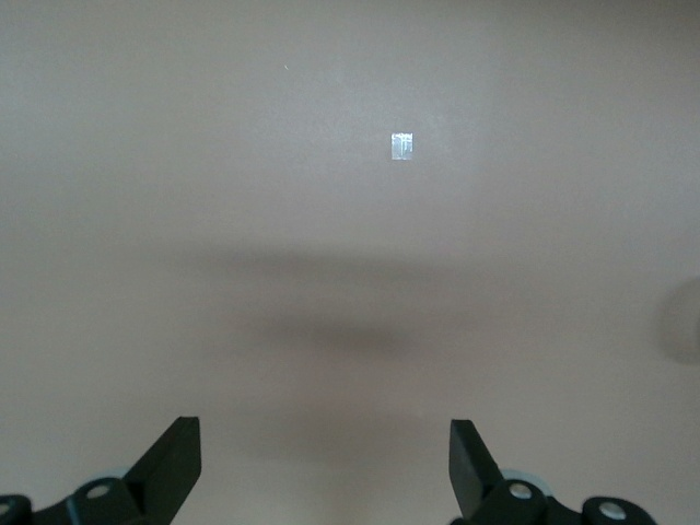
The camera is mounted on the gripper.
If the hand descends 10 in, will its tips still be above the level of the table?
Yes.
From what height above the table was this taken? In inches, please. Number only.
20.5
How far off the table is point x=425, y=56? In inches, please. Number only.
0.0
